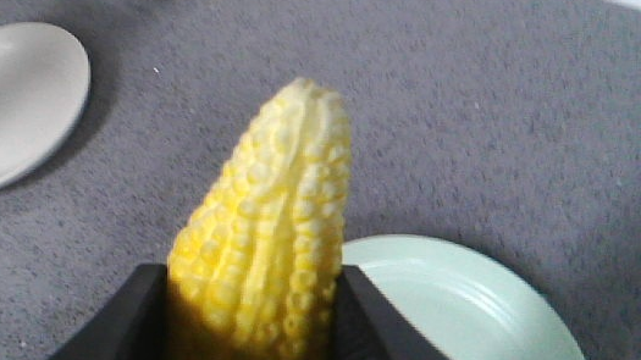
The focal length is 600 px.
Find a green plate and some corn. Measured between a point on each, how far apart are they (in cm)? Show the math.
Green plate: at (485, 317), depth ≈ 35.1 cm
Corn: at (254, 259), depth ≈ 10.1 cm
Gap in the image plane ≈ 15.1 cm
Depth gap = 35.1 − 10.1 = 25.0 cm
Straight-line distance = √(gap in the image plane² + depth gap²) = √(15.1² + 25.0²) = 29.2 cm
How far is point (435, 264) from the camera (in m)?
0.38
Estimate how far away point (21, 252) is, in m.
0.47
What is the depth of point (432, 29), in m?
0.49
